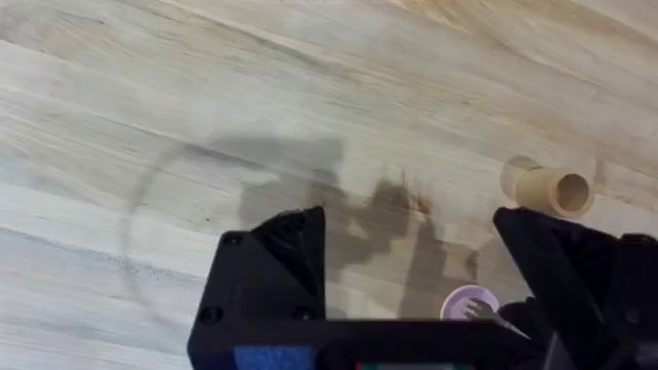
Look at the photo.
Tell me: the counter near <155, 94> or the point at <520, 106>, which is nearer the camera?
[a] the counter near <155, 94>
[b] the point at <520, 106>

[a]

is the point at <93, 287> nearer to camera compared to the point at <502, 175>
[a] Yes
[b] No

[a]

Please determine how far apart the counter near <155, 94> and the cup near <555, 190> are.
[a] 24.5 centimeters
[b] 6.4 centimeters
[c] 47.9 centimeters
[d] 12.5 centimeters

[c]

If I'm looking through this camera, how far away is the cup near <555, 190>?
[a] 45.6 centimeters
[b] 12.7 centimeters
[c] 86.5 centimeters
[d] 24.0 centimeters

[a]

